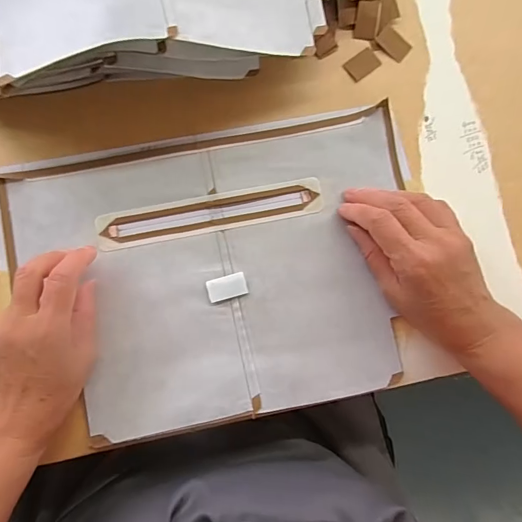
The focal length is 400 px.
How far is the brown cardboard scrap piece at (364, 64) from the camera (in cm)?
37.7
